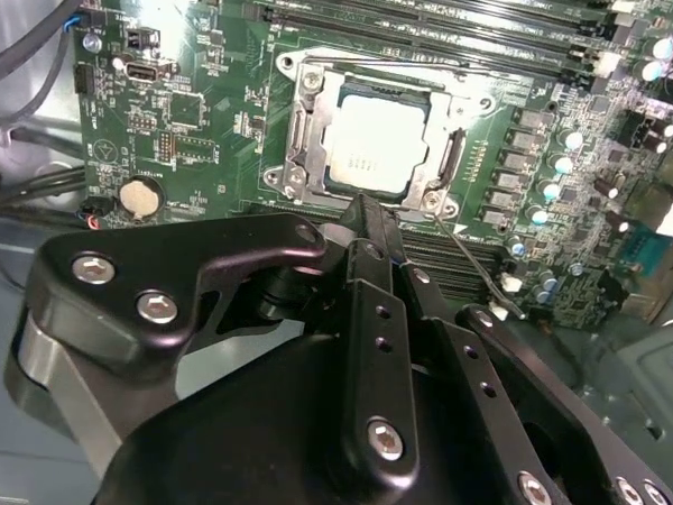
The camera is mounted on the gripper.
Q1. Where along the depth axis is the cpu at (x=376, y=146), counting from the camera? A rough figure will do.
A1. The z-distance from the camera to the cpu at (x=376, y=146) is 0.21 metres.

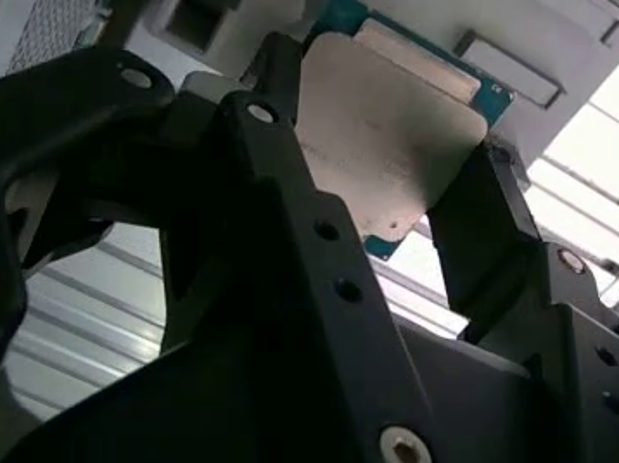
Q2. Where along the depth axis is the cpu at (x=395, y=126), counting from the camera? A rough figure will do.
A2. The z-distance from the camera to the cpu at (x=395, y=126) is 0.14 metres.

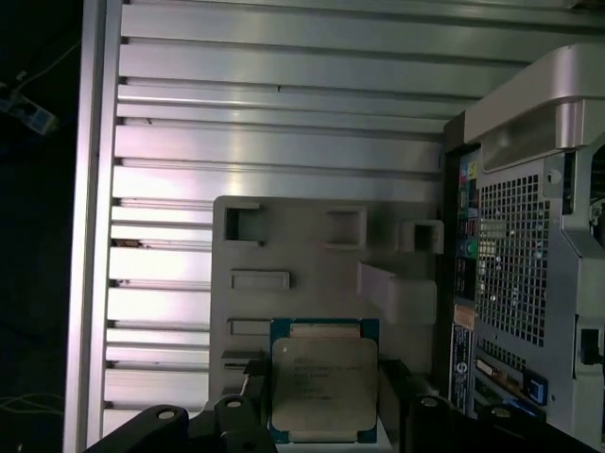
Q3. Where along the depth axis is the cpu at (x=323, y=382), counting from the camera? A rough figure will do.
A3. The z-distance from the camera to the cpu at (x=323, y=382) is 0.15 metres.

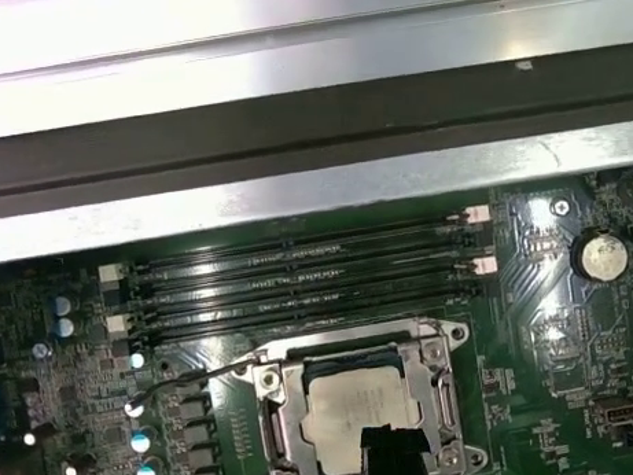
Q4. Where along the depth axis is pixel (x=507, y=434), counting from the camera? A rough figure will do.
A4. The z-distance from the camera to pixel (x=507, y=434) is 0.23 metres.

